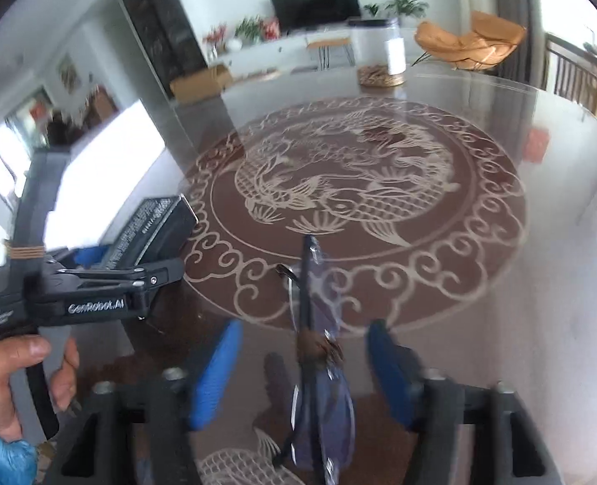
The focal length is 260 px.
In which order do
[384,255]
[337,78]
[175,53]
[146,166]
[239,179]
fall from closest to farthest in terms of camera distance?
[384,255] < [239,179] < [146,166] < [337,78] < [175,53]

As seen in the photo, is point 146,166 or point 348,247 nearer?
point 348,247

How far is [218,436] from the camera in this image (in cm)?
11.0

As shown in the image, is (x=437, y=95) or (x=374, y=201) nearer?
(x=374, y=201)

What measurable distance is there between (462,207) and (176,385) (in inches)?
8.05

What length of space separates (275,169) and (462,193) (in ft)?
0.56

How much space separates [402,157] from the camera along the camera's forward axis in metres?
0.21

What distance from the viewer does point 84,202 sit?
238 mm

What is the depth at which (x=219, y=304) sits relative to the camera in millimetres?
165

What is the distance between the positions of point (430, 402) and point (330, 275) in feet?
0.35

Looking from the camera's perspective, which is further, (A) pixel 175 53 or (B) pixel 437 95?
(A) pixel 175 53

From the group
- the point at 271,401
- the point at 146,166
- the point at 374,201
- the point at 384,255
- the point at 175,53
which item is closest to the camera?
the point at 271,401

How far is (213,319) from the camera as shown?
0.16 metres

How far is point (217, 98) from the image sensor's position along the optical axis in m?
0.50

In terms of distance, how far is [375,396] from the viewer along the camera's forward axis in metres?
0.11

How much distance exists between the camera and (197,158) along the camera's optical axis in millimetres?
313

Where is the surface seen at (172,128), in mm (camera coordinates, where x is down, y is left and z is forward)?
(-243, 262, 454)

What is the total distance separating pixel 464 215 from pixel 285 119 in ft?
0.84

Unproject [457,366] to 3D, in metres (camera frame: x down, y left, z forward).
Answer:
(0.064, -0.084, 0.105)

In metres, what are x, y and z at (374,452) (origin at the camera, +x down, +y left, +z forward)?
(0.101, -0.037, 0.090)

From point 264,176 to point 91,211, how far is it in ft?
0.77

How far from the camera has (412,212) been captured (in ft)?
0.57

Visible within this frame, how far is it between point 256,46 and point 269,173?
2872mm
